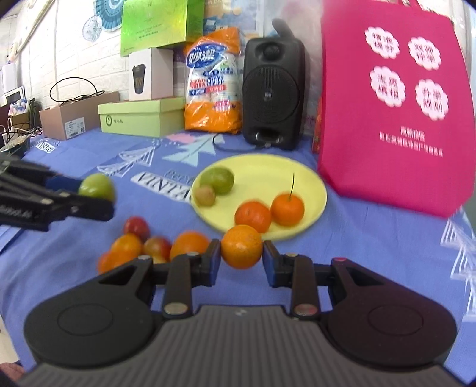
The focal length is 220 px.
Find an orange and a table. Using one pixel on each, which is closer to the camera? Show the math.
Orange: at (242, 251), depth ≈ 12.3 cm
Table: at (372, 238), depth ≈ 23.3 cm
Depths: 12.3 < 23.3
Closer: orange
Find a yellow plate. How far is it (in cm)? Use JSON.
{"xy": [262, 170], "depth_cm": 36.7}
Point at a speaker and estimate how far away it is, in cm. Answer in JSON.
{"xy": [272, 92], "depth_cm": 39.7}
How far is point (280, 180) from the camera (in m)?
0.344
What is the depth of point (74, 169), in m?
0.382
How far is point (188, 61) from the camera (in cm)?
47.8
